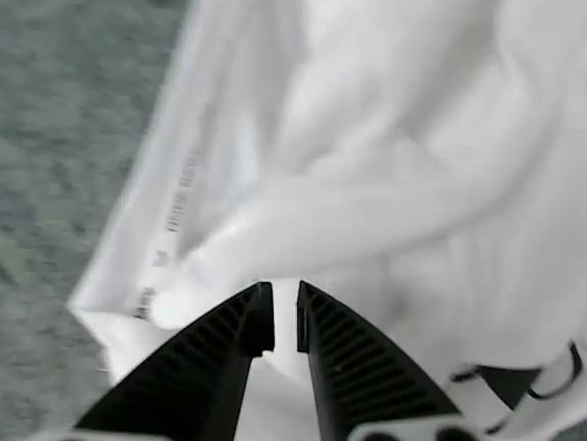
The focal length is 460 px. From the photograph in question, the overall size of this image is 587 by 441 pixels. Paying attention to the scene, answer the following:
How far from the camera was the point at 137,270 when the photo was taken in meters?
0.167

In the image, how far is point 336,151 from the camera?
0.542ft

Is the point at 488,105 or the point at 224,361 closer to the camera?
the point at 224,361

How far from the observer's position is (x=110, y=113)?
158 millimetres

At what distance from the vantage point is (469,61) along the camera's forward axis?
0.163 m

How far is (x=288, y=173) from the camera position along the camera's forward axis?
0.167 m

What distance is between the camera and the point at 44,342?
175 mm

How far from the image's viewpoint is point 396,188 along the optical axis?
165 millimetres

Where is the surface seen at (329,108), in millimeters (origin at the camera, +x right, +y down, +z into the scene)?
(12, -39, 161)

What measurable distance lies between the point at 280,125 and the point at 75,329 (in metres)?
0.107

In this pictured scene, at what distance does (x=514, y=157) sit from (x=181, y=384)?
0.134 metres

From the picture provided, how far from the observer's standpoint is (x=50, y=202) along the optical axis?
6.43 inches

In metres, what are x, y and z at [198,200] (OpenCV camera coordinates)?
(-0.034, -0.007, 0.166)

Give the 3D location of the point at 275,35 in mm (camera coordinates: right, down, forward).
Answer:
(-6, -63, 157)

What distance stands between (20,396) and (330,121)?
158mm

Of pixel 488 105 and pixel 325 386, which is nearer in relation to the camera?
pixel 325 386

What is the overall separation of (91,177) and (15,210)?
0.098ft

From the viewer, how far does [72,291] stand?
17.0cm

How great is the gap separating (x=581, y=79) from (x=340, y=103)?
8.4 centimetres

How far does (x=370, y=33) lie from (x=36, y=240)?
13.8 centimetres

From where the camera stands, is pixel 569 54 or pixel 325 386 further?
pixel 569 54
